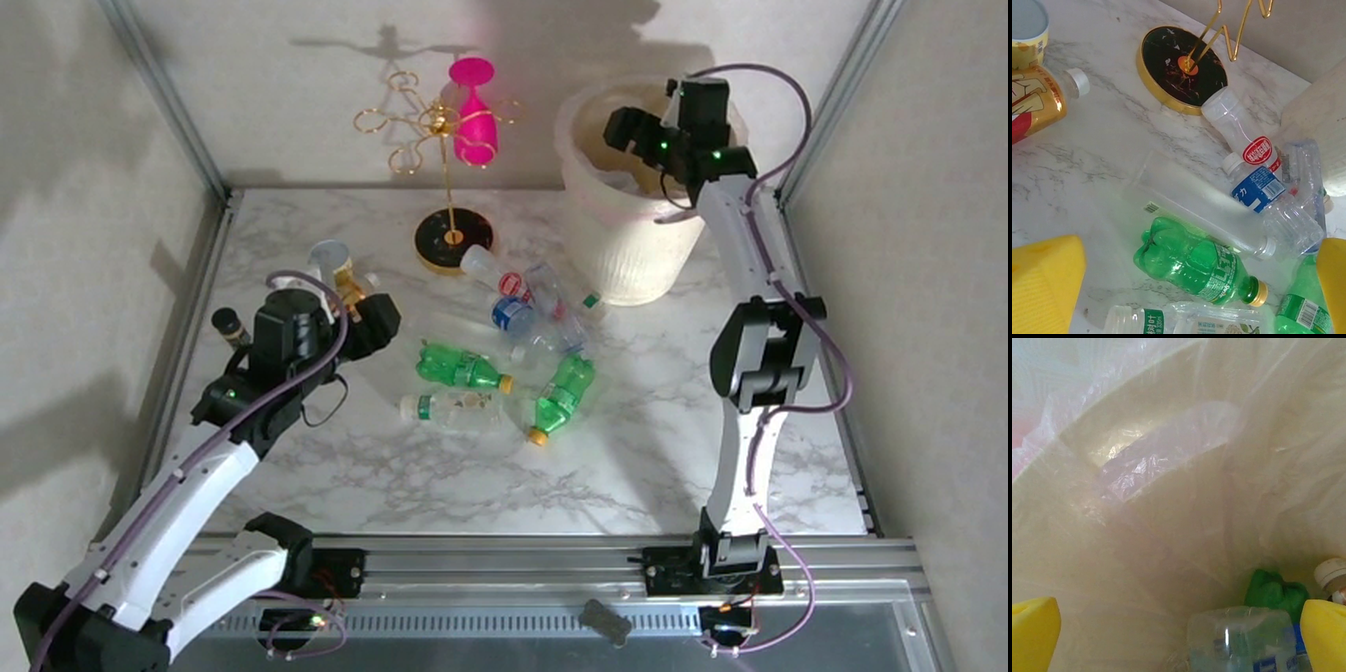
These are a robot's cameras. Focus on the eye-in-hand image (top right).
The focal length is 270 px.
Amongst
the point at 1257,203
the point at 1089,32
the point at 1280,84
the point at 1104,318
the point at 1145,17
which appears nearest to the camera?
the point at 1104,318

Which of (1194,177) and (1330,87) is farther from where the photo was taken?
(1330,87)

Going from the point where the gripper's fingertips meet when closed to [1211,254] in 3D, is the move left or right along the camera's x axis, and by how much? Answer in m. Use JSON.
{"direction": "right", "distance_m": 0.026}

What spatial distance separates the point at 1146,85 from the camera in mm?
397

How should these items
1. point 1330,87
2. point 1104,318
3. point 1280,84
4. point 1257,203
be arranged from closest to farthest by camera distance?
point 1104,318 < point 1257,203 < point 1330,87 < point 1280,84

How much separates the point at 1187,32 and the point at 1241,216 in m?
0.319

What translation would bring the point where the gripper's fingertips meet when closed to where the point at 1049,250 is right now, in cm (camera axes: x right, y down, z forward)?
(-4.5, -0.5, -1.3)

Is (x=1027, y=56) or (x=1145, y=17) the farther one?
(x=1145, y=17)

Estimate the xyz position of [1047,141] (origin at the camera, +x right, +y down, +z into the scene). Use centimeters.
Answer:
(-14.5, -2.9, 31.0)

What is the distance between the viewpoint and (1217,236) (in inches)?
12.14

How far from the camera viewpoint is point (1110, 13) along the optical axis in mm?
420

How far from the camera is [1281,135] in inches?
19.08

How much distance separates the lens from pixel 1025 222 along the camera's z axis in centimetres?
27.2

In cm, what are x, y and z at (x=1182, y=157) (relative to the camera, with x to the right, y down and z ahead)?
(0.6, -1.3, 38.4)

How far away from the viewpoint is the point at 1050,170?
0.984 ft

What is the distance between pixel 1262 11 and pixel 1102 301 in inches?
13.30

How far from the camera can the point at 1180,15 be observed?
498mm

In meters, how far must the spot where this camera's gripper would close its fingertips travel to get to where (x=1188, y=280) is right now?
0.196

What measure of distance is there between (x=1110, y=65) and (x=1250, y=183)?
252mm

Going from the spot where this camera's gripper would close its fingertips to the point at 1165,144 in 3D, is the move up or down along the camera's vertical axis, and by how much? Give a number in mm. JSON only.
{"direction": "up", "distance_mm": 61}

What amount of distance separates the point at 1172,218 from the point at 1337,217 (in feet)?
1.206

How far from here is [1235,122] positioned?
37.6 cm

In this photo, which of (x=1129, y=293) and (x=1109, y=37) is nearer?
(x=1129, y=293)

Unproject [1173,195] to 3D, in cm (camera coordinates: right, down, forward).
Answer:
(-0.5, 3.1, 29.9)

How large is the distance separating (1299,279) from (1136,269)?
0.734 ft

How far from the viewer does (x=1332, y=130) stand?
1.341 feet

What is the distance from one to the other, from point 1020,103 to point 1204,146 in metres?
0.239
